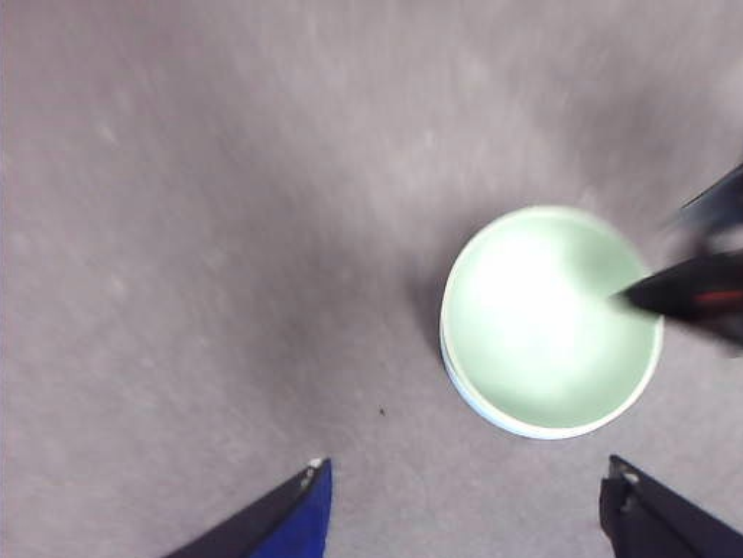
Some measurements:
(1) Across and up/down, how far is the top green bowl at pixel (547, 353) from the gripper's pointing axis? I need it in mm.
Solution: The alignment correction needed for the top green bowl at pixel (547, 353) in the gripper frame is 56 mm right and 96 mm down.
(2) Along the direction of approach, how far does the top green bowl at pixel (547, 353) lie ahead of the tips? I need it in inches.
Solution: Around 12.7 in to go.
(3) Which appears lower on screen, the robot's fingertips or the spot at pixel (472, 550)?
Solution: The spot at pixel (472, 550) is lower in the image.
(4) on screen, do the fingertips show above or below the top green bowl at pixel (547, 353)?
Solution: In the shot, the fingertips are below the top green bowl at pixel (547, 353).
